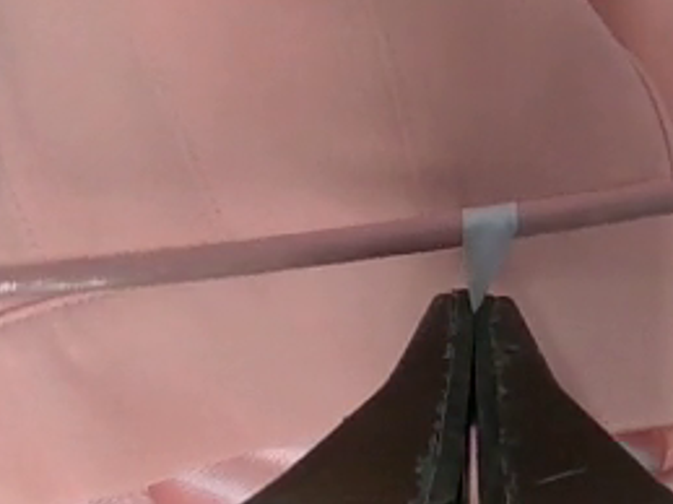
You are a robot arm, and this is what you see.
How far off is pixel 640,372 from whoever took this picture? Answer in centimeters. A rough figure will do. About 20cm
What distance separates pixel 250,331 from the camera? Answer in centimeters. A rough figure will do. About 24cm
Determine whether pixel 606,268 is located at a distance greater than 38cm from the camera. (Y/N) N
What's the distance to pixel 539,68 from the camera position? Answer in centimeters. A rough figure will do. About 21cm
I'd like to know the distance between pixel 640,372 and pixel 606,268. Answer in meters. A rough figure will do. About 0.02m
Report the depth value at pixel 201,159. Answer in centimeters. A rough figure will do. About 23cm
